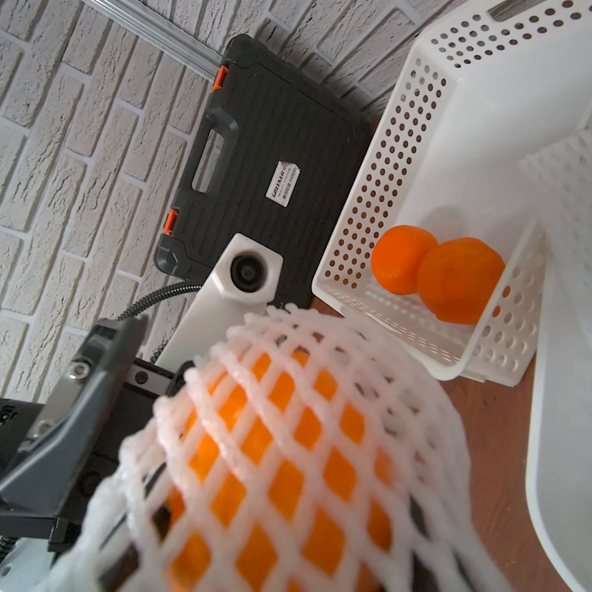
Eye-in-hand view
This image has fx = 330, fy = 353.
the orange at (x=404, y=245) lateral side vs the fingertips: Right.
approach-axis distance from fingertips to the orange at (x=404, y=245): 286 millimetres.
